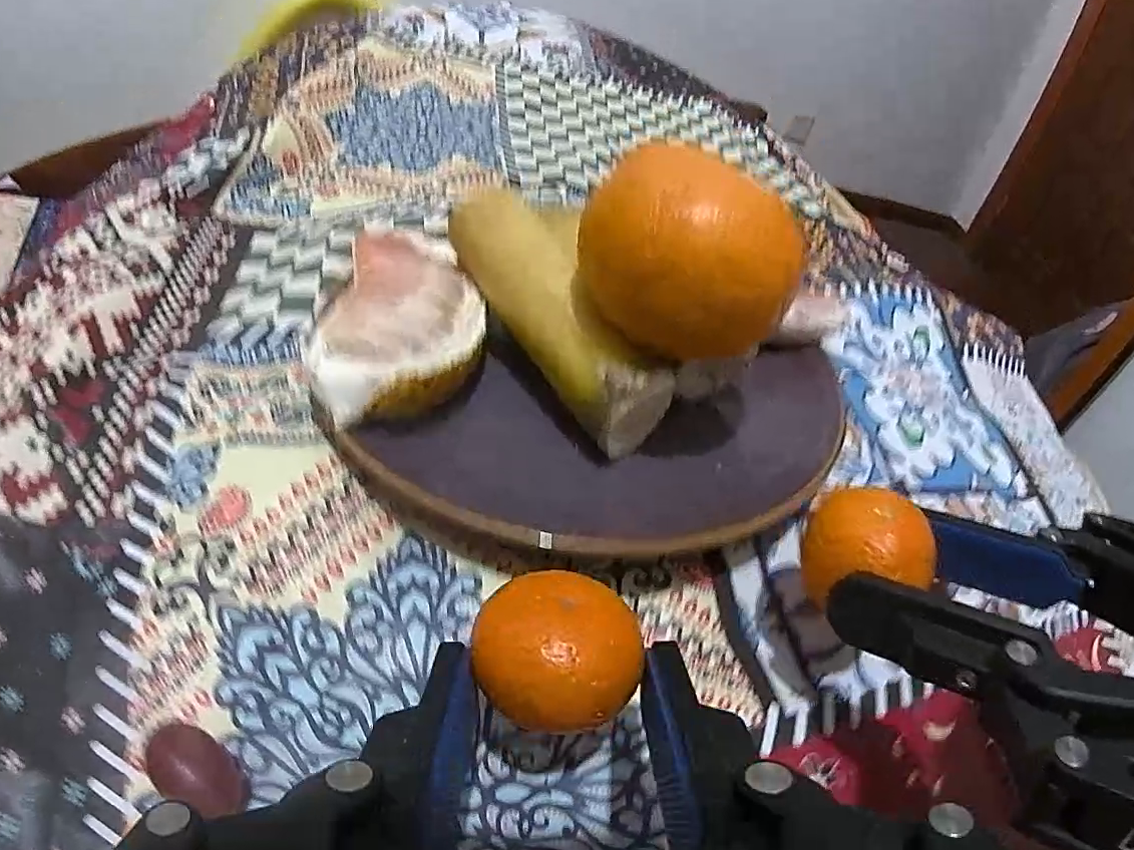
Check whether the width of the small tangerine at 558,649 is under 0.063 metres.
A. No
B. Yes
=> B
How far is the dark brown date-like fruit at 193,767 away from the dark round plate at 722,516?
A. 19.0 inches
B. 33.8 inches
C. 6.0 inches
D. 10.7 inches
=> C
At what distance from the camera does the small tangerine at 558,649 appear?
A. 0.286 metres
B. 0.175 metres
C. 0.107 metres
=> C
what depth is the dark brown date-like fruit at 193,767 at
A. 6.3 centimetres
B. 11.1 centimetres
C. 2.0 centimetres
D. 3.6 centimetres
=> B
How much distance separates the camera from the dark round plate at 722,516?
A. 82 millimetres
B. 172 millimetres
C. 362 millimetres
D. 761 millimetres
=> B
